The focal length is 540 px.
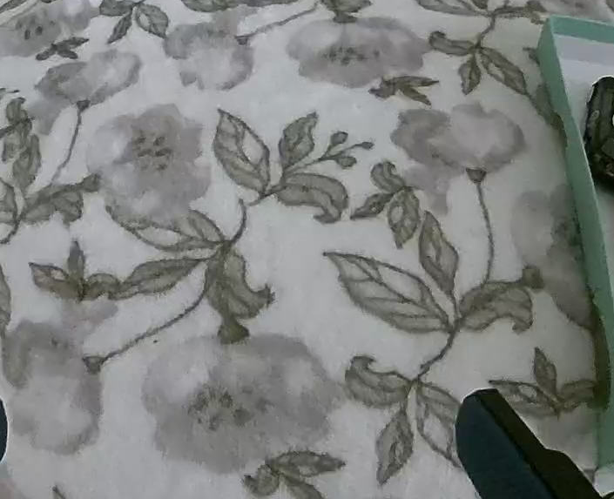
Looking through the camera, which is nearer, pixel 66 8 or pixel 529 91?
pixel 529 91

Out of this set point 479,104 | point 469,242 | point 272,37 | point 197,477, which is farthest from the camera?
point 272,37

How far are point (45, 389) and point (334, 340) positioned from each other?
12.6cm

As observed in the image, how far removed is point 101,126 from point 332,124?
12.4cm

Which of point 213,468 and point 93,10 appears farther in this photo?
point 93,10

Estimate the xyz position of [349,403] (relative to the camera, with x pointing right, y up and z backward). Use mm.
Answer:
(18, -60, -205)

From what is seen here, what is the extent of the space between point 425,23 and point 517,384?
0.212 metres

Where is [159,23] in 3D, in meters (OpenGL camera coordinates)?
(-0.089, 0.142, -0.306)

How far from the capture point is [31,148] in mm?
265

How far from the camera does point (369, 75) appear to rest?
280 millimetres

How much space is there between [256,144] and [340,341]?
0.107m

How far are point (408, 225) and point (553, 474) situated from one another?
0.168m

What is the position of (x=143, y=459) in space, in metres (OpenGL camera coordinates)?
(-0.063, -0.084, -0.194)

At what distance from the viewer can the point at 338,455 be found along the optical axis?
19.6cm

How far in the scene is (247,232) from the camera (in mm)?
239

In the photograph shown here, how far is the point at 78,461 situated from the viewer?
0.631ft

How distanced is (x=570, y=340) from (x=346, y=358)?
10.1 cm

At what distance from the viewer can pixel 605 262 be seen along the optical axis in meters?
0.198

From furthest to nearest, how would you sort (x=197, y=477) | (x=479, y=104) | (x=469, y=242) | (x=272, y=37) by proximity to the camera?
(x=272, y=37), (x=479, y=104), (x=469, y=242), (x=197, y=477)

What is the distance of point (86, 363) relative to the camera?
0.212 metres

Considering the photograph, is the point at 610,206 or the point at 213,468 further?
the point at 610,206

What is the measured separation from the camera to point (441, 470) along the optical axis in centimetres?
19.2

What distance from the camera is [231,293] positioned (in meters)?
0.226
